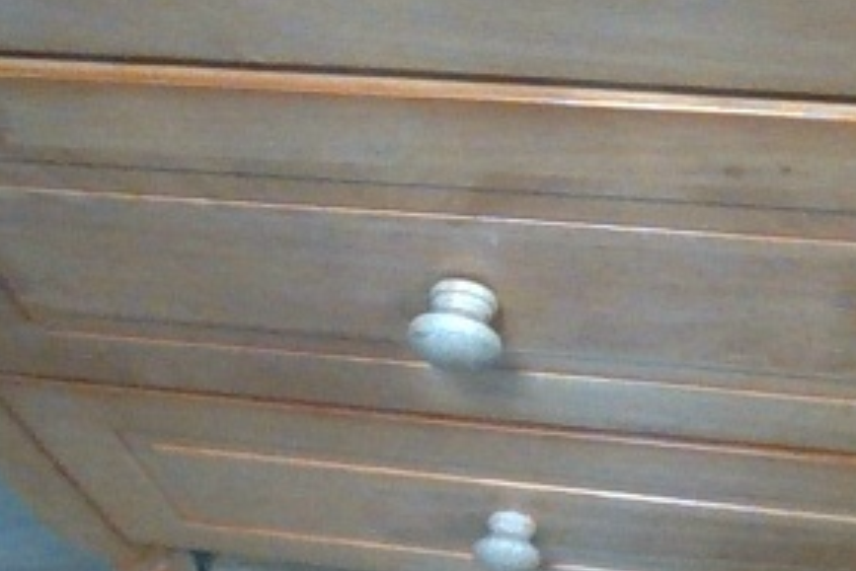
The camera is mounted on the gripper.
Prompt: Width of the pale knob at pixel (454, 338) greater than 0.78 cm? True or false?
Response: true

